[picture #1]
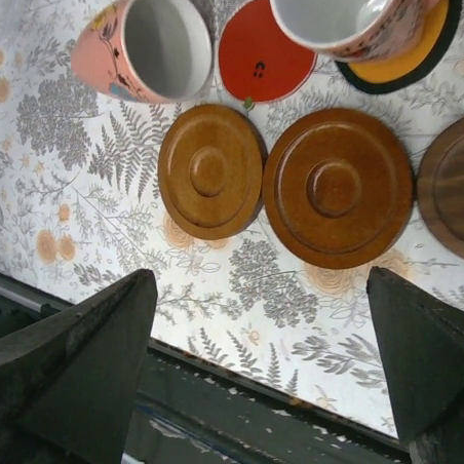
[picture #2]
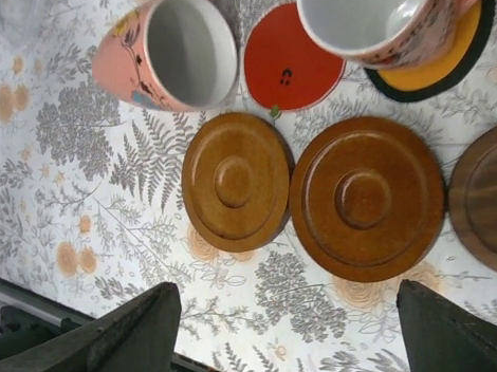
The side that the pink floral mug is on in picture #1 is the left.
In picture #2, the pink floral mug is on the left.
